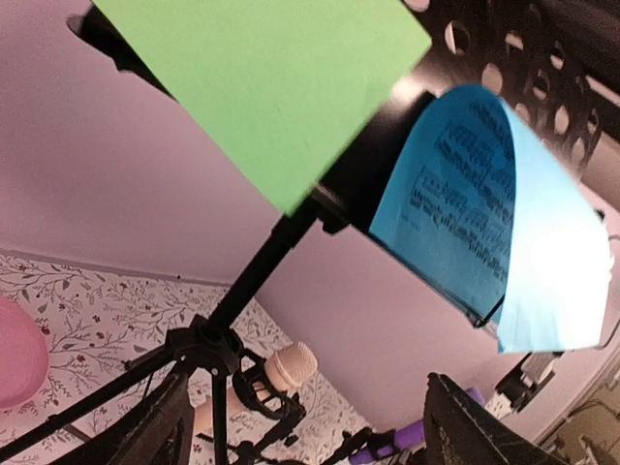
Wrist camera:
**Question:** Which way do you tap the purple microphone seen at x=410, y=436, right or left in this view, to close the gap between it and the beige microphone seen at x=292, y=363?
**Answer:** left

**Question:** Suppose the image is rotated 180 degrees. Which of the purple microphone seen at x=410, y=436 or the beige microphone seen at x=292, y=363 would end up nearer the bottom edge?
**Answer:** the beige microphone

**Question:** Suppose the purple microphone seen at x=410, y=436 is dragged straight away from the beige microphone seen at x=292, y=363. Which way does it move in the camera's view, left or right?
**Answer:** right

